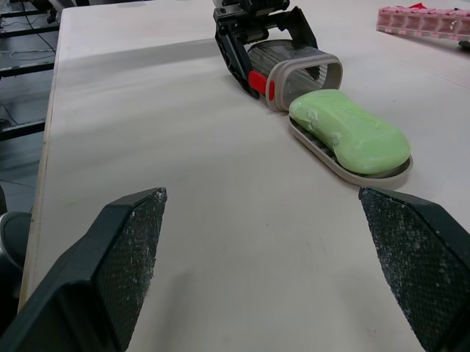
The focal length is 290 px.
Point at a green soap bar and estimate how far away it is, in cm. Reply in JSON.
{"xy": [368, 146], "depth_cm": 17.1}
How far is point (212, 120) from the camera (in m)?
0.230
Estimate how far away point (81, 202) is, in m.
0.167
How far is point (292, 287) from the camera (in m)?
0.125
